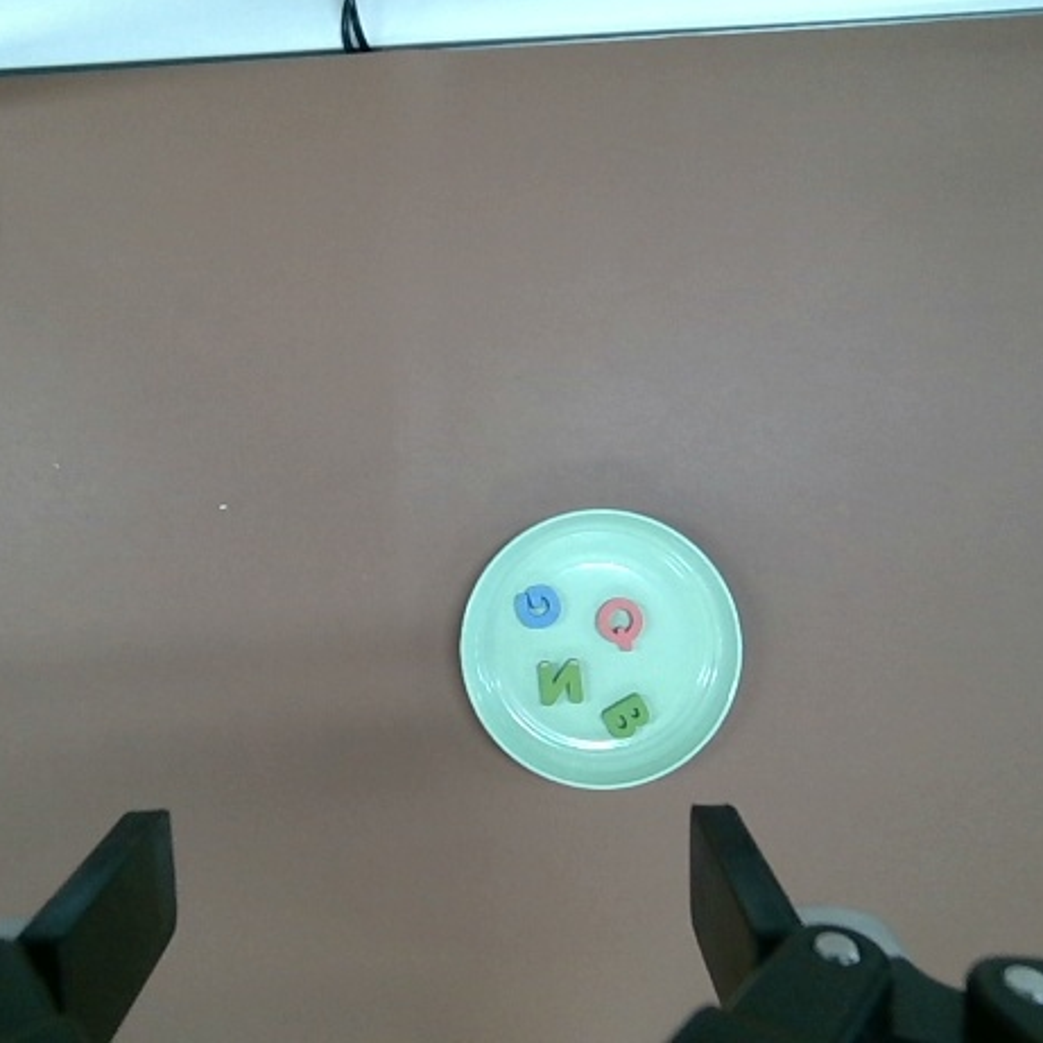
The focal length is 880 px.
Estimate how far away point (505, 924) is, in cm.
64.2
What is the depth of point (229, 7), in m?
0.659
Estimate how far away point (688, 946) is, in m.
0.634
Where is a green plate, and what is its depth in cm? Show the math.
Pixel: (602, 625)
Endpoints: (462, 649), (740, 649)
Apparent span = 740 − 462 = 278 px
True span ≈ 19.6 cm
Depth = focal length × true span / apparent span = 880 × 19.6 / 278 = 62.0 cm
